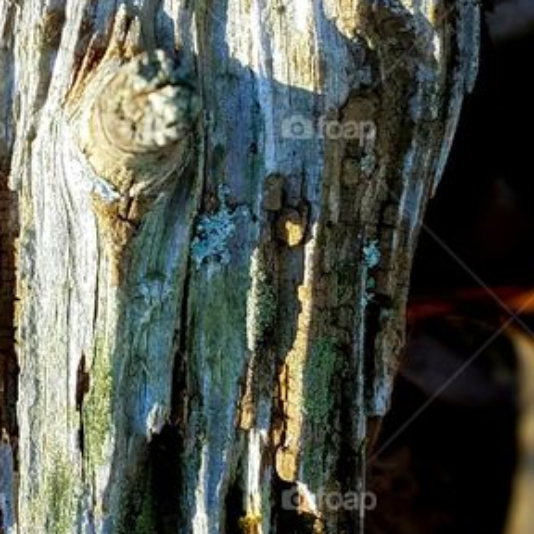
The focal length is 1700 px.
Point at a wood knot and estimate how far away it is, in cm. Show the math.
Location: (139, 123)
Endpoints: (130, 201), (149, 50)
Apparent size = √((149 - 130)² + (201 - 50)²) = 152 px
Physical size ≈ 1.5 cm
Distance from the camera = focal length × physical size / apparent size = 1700 × 1.5 / 152 = 16.8 cm
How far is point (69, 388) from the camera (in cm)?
19.1
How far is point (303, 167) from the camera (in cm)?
18.9
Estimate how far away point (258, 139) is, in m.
0.189
